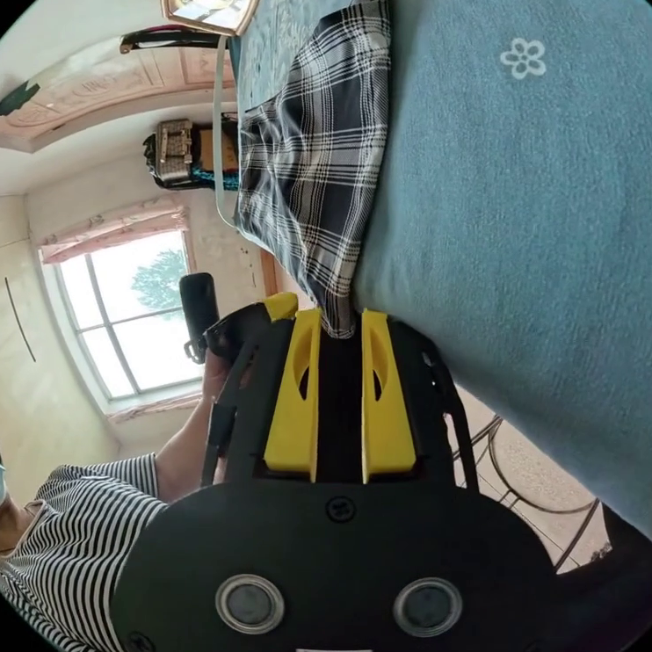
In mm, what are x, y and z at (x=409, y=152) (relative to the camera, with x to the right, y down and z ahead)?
(56, -122, 141)

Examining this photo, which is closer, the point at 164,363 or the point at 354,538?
the point at 354,538

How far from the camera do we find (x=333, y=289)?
23.3 centimetres

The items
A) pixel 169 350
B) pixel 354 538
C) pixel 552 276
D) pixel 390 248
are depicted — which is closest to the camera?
pixel 354 538

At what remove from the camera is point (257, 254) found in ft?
11.248

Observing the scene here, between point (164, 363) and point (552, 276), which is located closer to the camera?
point (552, 276)

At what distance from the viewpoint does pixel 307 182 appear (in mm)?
237

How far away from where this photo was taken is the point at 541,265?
8.0cm

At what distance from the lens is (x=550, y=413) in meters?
0.085

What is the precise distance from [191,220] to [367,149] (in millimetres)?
3463

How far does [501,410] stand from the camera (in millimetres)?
122

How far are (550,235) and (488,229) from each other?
0.111ft

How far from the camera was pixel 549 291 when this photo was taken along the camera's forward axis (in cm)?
7.9

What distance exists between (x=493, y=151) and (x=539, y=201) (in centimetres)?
3.7

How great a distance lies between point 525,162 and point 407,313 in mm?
123

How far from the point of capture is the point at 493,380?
0.387 feet

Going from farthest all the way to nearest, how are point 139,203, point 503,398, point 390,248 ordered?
point 139,203, point 390,248, point 503,398

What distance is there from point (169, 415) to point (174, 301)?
79.37 inches

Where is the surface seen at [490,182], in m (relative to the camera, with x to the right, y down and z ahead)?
(0.082, -0.072, 0.094)

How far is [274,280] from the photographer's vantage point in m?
3.635

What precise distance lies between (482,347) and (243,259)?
144.39 inches

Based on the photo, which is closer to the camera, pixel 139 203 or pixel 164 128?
pixel 164 128

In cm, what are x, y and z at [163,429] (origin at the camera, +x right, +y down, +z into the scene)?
(-297.5, 187.6, 376.7)
